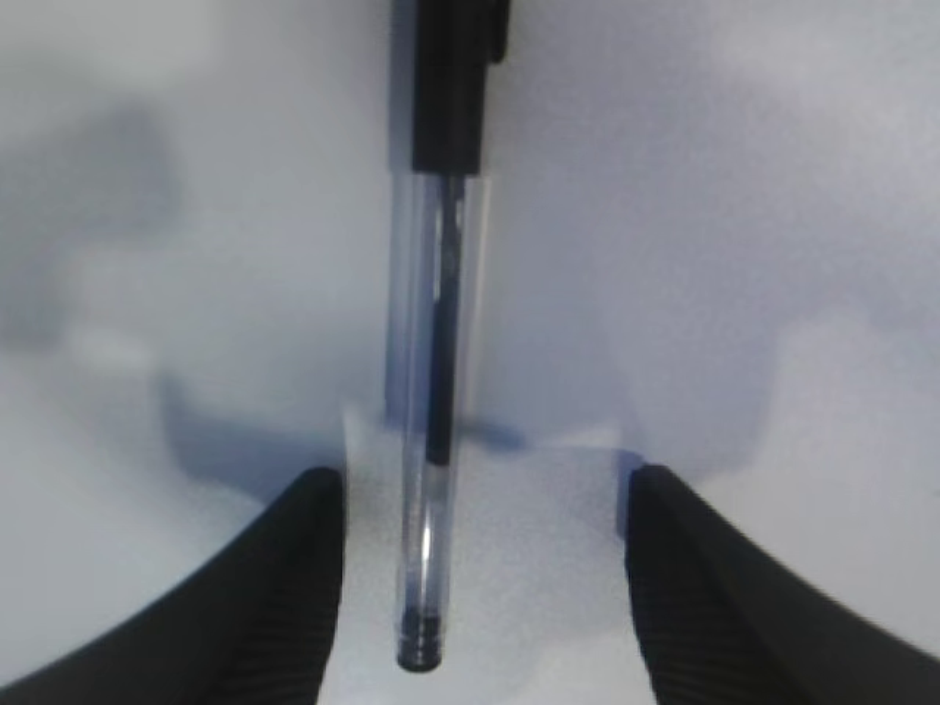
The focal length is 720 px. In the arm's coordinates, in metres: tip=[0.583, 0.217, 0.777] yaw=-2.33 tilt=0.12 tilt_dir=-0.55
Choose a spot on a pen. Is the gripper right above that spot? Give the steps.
Pen: at (436, 369)
Going straight down, the gripper lands at: (484, 513)
Offset right in the image ≈ -0.008 m
Offset up in the image ≈ 0.026 m
Image right, in the arm's axes = (cos(yaw), sin(yaw)) = (cos(-2.33), sin(-2.33)) = (-0.688, -0.725)
Image up, in the arm's axes = (-sin(yaw), cos(yaw)) = (0.725, -0.688)
Move = offset right × image right + offset up × image up = -0.008 × (-0.688, -0.725) + 0.026 × (0.725, -0.688) = (0.024, -0.012) m
Goal = tip + move = (0.583, 0.217) + (0.024, -0.012) = (0.607, 0.205) m
Distance to move = √(0.024² + (-0.012)²) = 0.027 m
Lined up (within 0.02 m)? 0.027 ≥ 0.02, so no
